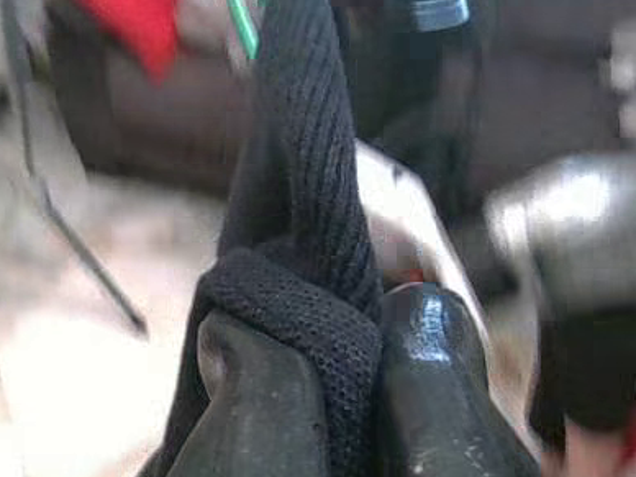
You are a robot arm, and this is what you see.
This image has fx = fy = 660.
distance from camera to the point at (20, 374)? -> About 1.199 meters
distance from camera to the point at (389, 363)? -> About 0.074 meters
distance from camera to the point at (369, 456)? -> About 0.067 meters
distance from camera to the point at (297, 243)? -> About 0.086 meters
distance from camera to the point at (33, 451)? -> About 1.047 meters
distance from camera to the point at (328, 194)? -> About 0.086 meters
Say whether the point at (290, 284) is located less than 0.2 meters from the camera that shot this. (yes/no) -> Yes
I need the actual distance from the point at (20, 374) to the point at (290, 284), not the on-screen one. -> About 1.281 meters
